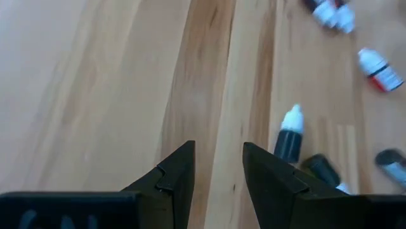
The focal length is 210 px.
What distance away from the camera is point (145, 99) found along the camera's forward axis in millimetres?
163

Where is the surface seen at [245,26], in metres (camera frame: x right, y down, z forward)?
(0.041, -0.089, 0.202)

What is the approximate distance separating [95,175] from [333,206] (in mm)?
144

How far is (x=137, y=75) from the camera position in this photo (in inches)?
6.56

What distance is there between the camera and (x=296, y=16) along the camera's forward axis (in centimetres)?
22.0

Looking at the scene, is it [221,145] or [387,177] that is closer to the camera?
[221,145]

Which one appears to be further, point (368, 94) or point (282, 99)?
point (368, 94)

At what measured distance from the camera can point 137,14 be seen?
182 mm

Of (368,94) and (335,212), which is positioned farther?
(368,94)

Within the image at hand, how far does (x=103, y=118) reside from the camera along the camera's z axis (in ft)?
0.500

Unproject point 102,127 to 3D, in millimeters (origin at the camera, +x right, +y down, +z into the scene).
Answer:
(-75, 8, 151)

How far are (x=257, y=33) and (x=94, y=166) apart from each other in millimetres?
184

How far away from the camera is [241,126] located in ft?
0.566

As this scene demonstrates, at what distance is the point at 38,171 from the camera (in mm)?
135

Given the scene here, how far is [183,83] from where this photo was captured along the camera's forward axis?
0.567ft

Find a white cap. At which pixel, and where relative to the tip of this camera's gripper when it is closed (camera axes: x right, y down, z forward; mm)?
[293,119], offset (63, -16, 59)

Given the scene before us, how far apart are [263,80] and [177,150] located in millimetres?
128

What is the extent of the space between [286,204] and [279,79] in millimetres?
152
